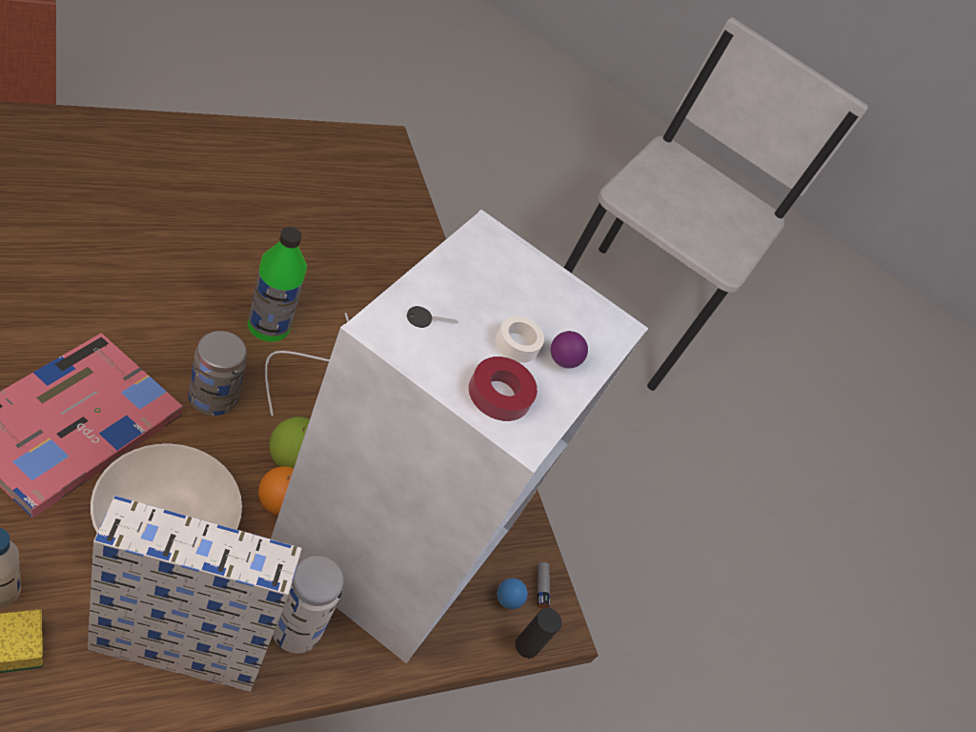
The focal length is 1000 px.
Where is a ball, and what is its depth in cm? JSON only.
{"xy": [569, 349], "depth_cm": 103.2}
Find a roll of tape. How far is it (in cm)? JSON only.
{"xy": [494, 398], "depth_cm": 97.8}
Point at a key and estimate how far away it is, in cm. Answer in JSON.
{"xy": [425, 317], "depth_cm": 103.7}
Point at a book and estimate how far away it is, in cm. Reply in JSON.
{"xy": [75, 421], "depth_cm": 134.8}
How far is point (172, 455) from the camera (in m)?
1.343
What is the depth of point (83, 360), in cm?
141.0
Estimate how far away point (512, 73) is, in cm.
362.8
